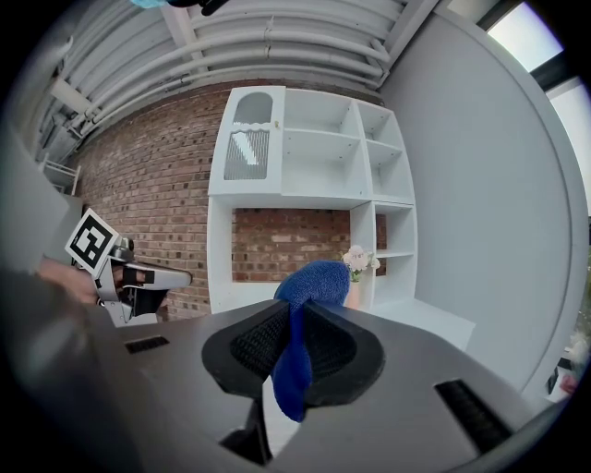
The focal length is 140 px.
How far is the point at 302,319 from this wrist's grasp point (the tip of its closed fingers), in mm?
20

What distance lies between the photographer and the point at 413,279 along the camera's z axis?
602 millimetres

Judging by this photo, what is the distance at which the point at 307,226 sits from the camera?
0.87 metres

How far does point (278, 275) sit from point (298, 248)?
0.21 m

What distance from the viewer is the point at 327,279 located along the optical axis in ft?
0.37

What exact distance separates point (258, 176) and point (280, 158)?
120mm

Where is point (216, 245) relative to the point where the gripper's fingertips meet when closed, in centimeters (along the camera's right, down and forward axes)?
(-34.9, 0.7, 46.2)

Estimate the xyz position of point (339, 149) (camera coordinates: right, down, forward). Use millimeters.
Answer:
(236, -459, 696)

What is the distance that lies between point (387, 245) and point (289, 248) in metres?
0.64

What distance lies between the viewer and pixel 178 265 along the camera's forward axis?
0.77 m

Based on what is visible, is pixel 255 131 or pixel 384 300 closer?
pixel 255 131

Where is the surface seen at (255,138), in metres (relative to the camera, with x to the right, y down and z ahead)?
(-0.183, -0.413, 0.538)

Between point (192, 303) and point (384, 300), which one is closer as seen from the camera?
point (384, 300)

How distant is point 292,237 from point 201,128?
3.615ft

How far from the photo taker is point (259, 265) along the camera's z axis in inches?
32.71

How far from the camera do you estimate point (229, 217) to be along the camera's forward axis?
71.9 cm

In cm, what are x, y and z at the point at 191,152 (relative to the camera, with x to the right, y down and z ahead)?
(-77.5, -58.0, 80.6)

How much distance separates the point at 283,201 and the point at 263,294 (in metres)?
0.52

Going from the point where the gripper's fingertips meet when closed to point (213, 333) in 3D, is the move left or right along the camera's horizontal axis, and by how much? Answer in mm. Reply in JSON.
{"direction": "left", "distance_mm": 30}

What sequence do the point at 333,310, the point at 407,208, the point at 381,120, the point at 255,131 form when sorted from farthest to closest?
the point at 381,120
the point at 407,208
the point at 255,131
the point at 333,310

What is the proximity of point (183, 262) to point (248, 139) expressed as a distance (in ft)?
2.80

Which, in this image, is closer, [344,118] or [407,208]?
[407,208]

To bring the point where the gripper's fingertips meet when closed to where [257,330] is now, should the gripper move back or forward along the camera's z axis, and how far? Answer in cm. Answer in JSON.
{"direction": "back", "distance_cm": 4.5}

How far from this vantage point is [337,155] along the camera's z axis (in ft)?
2.49

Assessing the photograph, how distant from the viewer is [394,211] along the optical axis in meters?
0.70

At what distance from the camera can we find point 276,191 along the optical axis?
1.733 ft

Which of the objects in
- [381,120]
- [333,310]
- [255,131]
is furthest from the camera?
[381,120]
